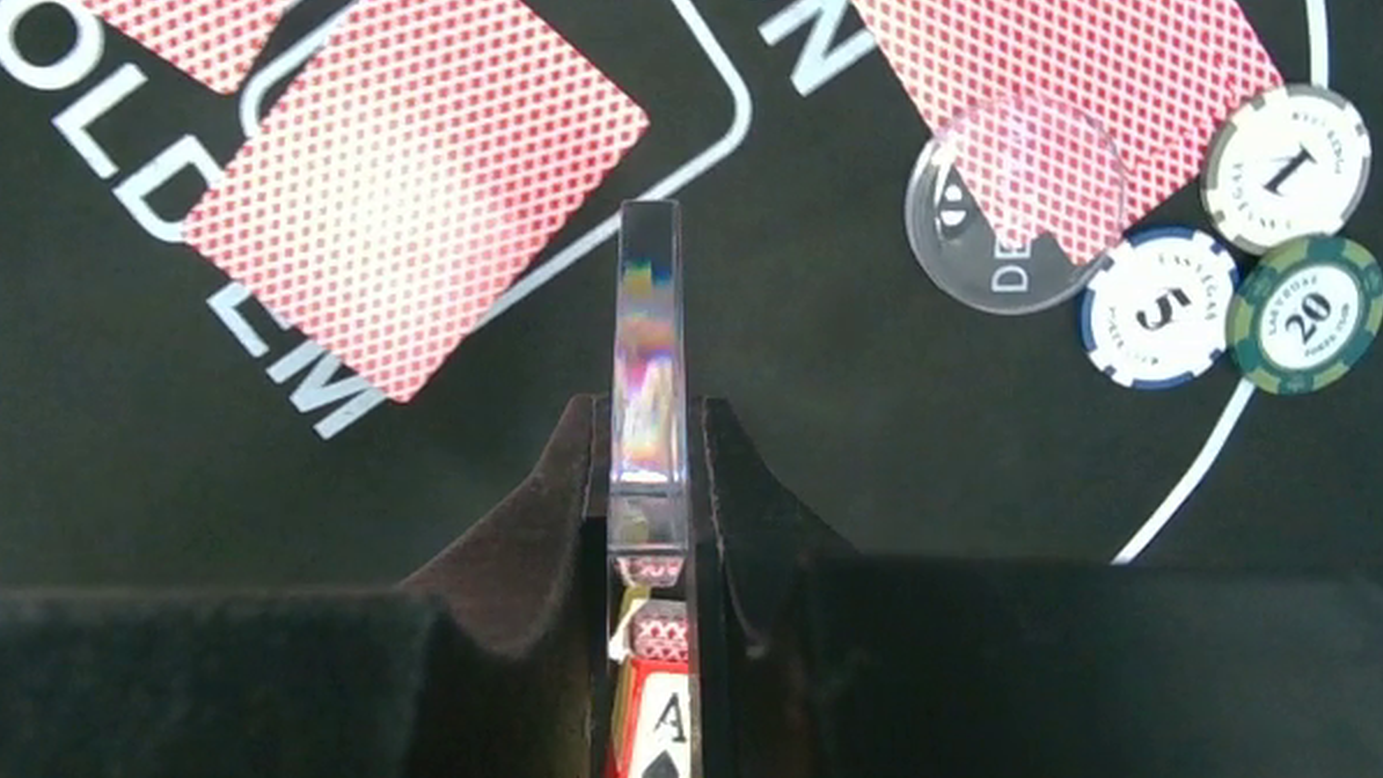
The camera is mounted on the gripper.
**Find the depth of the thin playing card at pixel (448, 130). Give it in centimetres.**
Approximately 21.8 cm.

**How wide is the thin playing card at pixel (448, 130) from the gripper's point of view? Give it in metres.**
roughly 0.087 m

